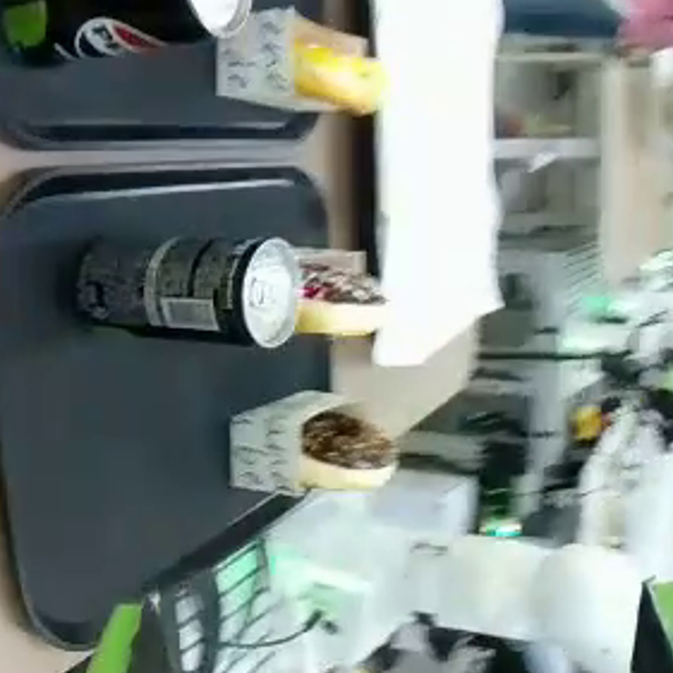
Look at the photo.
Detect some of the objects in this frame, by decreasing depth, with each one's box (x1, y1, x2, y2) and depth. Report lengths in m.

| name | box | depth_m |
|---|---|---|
| donut | [299, 410, 398, 491] | 0.592 |
| small paper box | [230, 390, 345, 496] | 0.580 |
| donut | [297, 263, 388, 338] | 0.544 |
| donut | [292, 41, 386, 115] | 0.531 |
| small paper box | [216, 10, 366, 113] | 0.519 |
| black soda can | [77, 237, 302, 347] | 0.418 |

